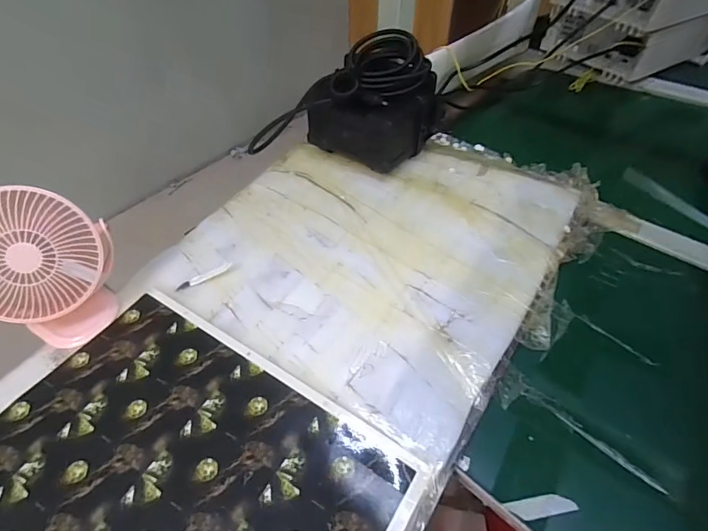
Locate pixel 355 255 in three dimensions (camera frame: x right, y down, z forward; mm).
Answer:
(0, -13, 554)

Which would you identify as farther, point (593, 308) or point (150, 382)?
point (593, 308)

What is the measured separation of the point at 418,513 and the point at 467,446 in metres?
0.082

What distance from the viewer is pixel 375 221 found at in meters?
0.597

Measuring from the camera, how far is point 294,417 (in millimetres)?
414

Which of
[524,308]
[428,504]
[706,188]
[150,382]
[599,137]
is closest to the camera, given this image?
[428,504]

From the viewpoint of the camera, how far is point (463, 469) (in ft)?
1.333

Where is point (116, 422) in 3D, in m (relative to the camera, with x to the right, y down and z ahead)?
(-0.238, 0.157, 0.406)

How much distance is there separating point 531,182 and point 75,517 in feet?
2.169

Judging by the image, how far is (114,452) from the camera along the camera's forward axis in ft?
1.277

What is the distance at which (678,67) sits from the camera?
0.942 m

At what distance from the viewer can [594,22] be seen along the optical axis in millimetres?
837

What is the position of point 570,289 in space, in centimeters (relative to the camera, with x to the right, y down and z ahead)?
(25.5, 2.8, 54.1)

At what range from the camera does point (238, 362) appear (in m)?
0.454

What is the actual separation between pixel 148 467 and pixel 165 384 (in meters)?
0.083

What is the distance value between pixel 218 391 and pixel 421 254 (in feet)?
0.964

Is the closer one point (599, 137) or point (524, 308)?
point (524, 308)

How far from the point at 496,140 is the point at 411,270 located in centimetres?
64.1

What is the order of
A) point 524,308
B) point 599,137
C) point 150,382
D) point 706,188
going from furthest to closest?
point 599,137
point 706,188
point 524,308
point 150,382

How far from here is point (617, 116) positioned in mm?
924

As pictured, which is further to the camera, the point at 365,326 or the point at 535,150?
the point at 535,150

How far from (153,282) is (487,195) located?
18.60 inches

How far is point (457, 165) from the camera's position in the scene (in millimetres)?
673
